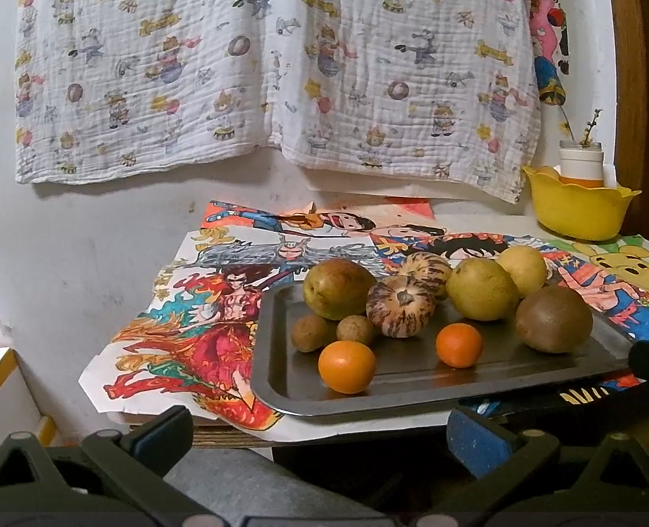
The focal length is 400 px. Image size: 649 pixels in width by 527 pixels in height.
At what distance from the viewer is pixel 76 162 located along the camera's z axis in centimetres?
61.2

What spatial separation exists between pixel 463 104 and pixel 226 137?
39.8 centimetres

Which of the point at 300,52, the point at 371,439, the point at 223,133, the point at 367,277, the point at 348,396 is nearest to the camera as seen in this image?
the point at 371,439

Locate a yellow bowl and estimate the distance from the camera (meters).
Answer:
(578, 209), 0.536 meters

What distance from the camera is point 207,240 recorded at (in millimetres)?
504

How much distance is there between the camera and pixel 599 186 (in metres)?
0.540

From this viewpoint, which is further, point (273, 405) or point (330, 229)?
point (330, 229)

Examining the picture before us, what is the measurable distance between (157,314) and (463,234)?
1.406ft

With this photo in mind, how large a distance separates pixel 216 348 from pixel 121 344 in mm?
78

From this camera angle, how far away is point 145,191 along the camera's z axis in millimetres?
657

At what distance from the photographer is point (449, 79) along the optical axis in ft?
1.987

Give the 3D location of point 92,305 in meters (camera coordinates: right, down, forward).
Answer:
(-0.479, 0.074, 0.723)

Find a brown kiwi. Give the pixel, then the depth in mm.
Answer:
(554, 319), 258 mm

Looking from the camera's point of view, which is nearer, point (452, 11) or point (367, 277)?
point (367, 277)

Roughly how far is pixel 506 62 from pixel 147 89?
0.613 meters

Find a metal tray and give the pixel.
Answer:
[521, 370]

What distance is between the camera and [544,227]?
25.52 inches

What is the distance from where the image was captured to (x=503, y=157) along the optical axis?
0.648m

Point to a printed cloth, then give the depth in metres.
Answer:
(274, 58), 0.574 metres

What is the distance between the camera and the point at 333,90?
0.585 meters

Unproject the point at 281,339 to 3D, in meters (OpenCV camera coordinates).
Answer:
(-0.033, 0.059, 0.304)
